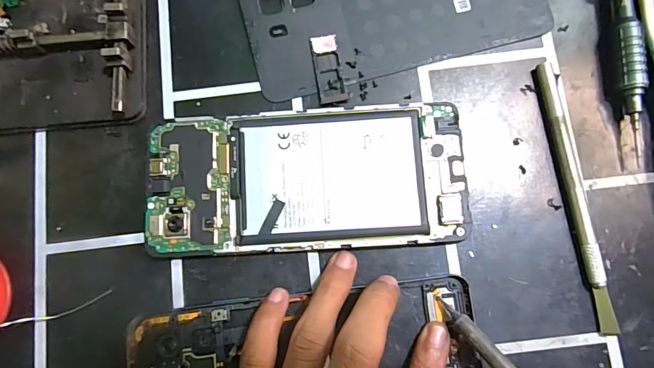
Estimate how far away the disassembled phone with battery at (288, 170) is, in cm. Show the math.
Endpoints: (146, 188), (464, 170)
Real size ~ 16.6 cm
Size in pixels = sqrt((464 - 146)**2 + (188 - 170)**2) = 319 px
Focal length ~ 420 px
Distance from the camera = focal length * real size / size in pixels = 420 * 16.6 / 319 = 21.9 cm
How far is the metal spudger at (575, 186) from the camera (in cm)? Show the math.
Endpoints: (541, 63), (610, 336)
Real size ~ 14.4 cm
Size in pixels = sqrt((610 - 541)**2 + (336 - 63)**2) = 282 px
Distance from the camera = focal length * real size / size in pixels = 420 * 14.4 / 282 = 21.4 cm
